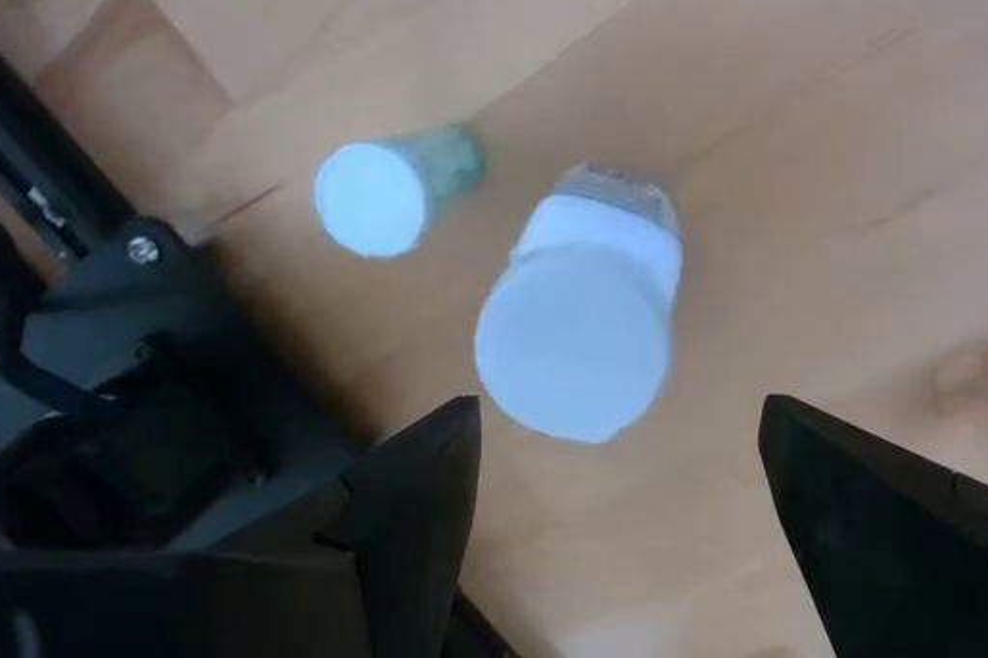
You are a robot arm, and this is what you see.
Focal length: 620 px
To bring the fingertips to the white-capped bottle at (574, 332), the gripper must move 0.007 m to the left, 0.010 m up and 0.019 m forward.
